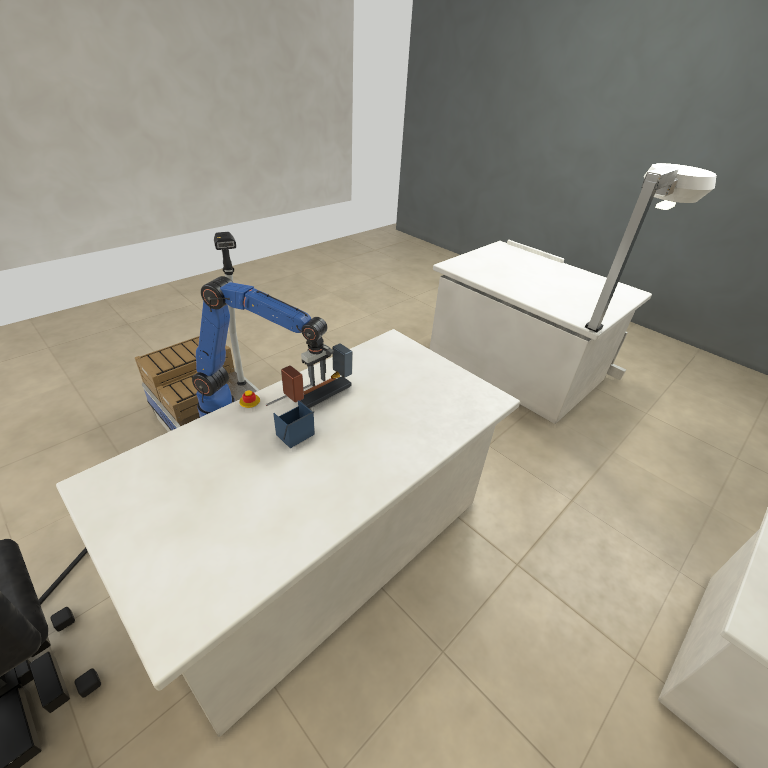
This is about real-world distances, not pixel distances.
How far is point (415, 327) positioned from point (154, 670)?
335.7 cm

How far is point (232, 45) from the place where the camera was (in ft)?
16.463

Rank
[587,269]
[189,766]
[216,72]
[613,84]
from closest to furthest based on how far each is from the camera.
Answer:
[189,766]
[613,84]
[587,269]
[216,72]

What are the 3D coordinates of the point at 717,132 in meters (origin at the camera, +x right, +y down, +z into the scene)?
(2.601, -1.961, 3.412)

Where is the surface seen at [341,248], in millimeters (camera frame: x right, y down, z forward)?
(-540, -1721, 5557)

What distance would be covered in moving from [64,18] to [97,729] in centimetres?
550.2

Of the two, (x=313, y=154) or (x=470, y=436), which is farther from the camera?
(x=313, y=154)

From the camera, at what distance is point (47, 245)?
4.691m

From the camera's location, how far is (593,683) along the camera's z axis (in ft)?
6.038

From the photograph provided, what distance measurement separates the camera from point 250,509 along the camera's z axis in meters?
1.500

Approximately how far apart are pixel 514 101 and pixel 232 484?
4659 mm

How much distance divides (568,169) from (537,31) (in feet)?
4.040

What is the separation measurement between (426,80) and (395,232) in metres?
1.796

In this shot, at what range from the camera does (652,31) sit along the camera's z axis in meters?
3.450

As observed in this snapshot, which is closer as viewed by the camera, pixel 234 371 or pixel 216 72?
pixel 234 371

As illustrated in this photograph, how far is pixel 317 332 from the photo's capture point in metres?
1.816

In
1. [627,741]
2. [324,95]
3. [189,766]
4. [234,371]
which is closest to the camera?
[189,766]

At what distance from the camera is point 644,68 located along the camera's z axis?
140.73 inches

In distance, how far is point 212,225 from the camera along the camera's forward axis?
5841 mm

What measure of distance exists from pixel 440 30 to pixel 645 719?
19.321ft

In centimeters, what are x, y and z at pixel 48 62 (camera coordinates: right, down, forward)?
(-310.4, -297.4, 404.7)

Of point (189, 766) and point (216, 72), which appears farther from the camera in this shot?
point (216, 72)

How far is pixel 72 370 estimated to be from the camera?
3.292m
